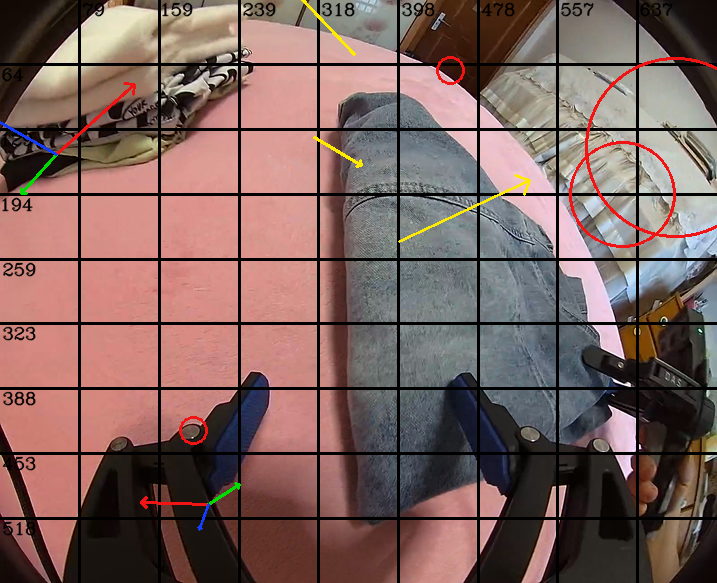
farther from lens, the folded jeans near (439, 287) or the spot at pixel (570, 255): the spot at pixel (570, 255)
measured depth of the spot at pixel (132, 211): 12.2 centimetres
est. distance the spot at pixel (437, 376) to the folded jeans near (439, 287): 4.7 centimetres
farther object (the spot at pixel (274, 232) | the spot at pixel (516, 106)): the spot at pixel (516, 106)
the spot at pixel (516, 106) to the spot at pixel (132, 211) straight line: 167.0 centimetres
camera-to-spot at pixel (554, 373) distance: 16.7 centimetres
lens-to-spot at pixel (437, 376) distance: 11.8 centimetres
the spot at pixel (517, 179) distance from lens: 39.7 centimetres
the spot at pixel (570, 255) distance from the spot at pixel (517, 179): 16.5 centimetres
